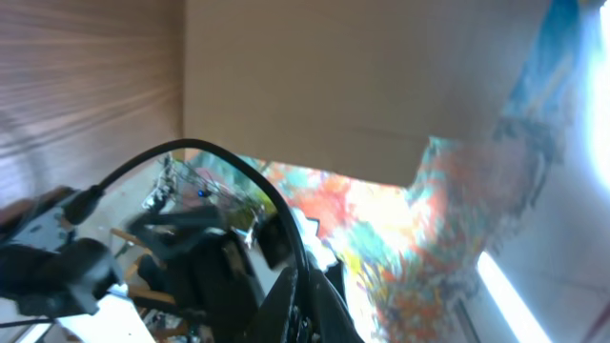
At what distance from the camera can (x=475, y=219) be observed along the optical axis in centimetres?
249.9

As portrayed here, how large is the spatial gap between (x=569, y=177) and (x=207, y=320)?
2807 mm

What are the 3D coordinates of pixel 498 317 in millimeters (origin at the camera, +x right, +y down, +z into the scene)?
(1494, 1127, 2373)

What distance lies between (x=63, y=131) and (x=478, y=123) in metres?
0.853

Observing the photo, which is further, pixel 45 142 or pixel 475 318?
pixel 475 318

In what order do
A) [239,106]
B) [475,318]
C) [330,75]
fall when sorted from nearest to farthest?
[330,75] < [239,106] < [475,318]

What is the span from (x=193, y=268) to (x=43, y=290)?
0.671 ft

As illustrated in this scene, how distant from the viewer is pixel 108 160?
57.8 cm

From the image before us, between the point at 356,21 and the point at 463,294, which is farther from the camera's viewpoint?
the point at 463,294

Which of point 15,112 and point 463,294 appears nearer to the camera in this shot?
point 15,112

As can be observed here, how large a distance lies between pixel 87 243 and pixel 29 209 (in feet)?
0.457

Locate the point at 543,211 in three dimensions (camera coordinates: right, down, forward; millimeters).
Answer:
(1836, 304, 2357)

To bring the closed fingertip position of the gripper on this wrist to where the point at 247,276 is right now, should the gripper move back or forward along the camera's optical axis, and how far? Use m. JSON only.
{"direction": "forward", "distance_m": 0.160}

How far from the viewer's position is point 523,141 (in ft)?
7.207

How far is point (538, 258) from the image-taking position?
2.287 meters

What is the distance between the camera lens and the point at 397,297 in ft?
9.648

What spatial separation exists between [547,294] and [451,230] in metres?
0.749

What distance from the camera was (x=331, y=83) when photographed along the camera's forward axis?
0.765 metres

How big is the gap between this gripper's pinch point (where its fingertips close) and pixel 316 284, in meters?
0.018

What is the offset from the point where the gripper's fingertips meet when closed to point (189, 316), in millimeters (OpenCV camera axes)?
(-96, 86, 160)

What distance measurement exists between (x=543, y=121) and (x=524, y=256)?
105.6 centimetres

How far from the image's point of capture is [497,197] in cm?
239.5

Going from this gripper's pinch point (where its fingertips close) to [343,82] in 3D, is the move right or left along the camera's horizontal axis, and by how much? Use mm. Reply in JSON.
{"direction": "right", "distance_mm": 95}

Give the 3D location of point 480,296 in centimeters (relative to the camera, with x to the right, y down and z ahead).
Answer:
(148.9, 105.6, 260.1)

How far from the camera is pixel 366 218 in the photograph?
2.654m

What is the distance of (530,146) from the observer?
220.1 cm

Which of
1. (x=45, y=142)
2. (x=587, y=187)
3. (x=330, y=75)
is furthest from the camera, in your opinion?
(x=587, y=187)
